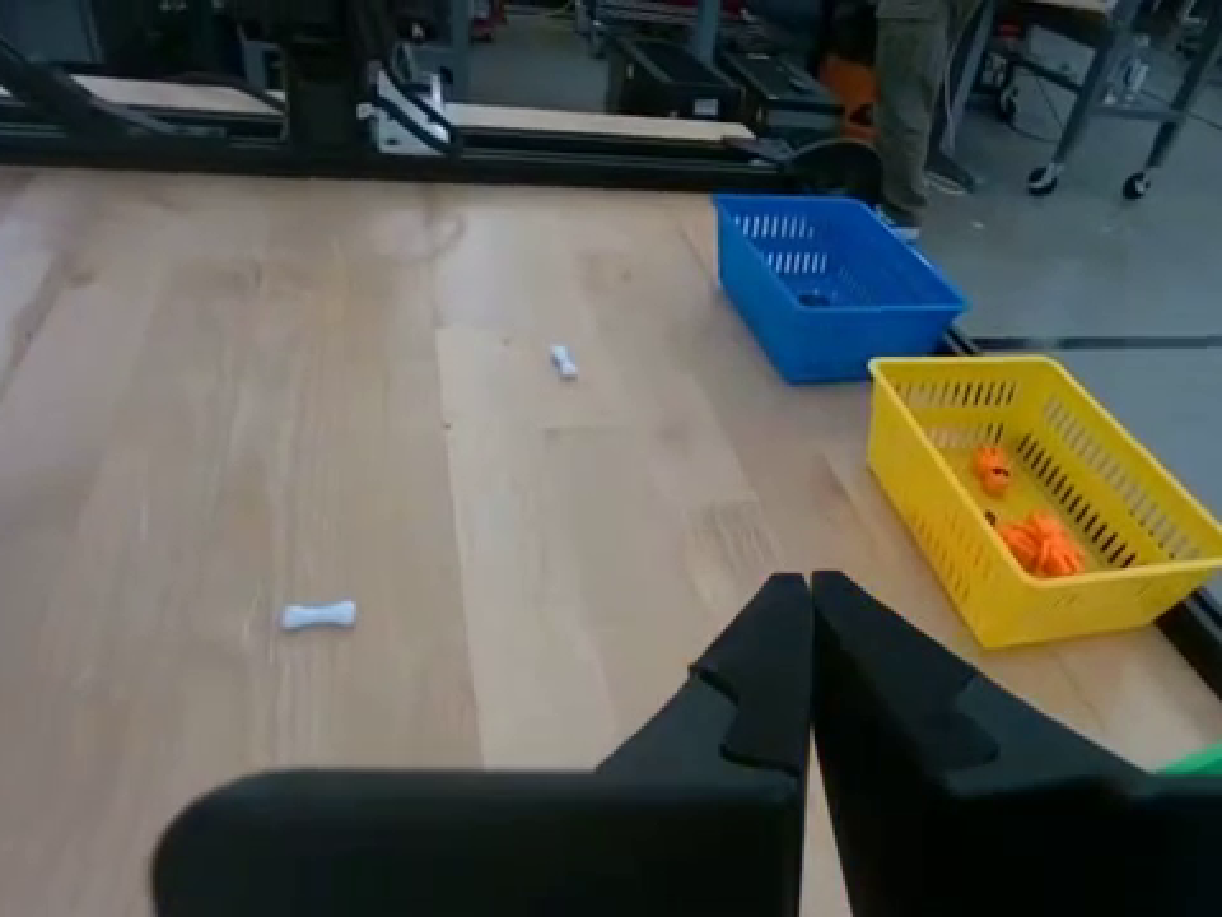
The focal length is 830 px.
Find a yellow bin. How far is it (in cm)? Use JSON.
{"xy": [953, 406], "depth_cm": 44.0}
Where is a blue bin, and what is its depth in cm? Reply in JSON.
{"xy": [795, 255], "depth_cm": 58.6}
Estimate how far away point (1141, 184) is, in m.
3.818
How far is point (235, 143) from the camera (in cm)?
57.6
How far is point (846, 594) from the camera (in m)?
0.095
